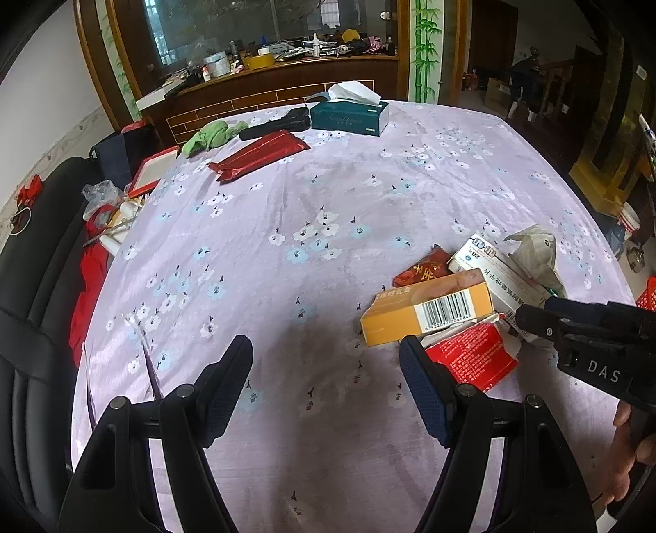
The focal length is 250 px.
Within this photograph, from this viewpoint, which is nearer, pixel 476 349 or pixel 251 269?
pixel 476 349

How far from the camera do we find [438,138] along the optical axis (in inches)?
16.85

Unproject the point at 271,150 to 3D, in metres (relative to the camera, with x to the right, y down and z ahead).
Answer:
(-0.098, -0.218, 0.404)

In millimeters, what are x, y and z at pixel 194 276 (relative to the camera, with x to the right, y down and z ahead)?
(-163, 5, 281)

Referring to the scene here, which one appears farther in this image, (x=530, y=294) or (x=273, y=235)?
(x=273, y=235)

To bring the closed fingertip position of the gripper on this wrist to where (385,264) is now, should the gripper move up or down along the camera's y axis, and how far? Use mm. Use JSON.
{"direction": "up", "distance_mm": 44}

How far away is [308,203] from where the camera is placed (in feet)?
1.084

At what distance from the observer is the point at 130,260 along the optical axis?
311 millimetres

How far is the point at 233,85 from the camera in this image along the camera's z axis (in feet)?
2.518

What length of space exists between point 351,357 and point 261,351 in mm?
84

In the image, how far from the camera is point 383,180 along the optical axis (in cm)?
34.9

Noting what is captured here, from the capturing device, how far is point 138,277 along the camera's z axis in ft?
0.954

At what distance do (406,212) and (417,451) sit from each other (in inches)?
10.66

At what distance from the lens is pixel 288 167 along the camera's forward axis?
0.389 m

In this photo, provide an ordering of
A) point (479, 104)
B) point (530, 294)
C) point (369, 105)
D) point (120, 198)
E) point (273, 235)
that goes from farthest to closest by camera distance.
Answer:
point (479, 104)
point (120, 198)
point (369, 105)
point (273, 235)
point (530, 294)

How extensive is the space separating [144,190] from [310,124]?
0.735m

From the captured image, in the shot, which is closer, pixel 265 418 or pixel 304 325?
pixel 265 418

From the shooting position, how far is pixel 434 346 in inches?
6.82

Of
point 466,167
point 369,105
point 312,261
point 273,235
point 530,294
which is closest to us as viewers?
point 530,294

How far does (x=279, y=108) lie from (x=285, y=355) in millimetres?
626

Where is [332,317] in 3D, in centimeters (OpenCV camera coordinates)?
(0.5, 4.2, 23.9)

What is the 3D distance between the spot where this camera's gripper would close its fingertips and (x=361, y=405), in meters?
0.101

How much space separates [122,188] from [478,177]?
4.262 feet

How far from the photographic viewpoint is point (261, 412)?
0.631 ft

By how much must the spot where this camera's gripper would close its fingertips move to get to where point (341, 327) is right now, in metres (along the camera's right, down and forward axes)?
(0.014, 0.016, 0.102)

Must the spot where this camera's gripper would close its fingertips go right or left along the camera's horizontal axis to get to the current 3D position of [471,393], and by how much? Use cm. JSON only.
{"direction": "right", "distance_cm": 5.0}

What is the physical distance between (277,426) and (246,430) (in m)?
0.030
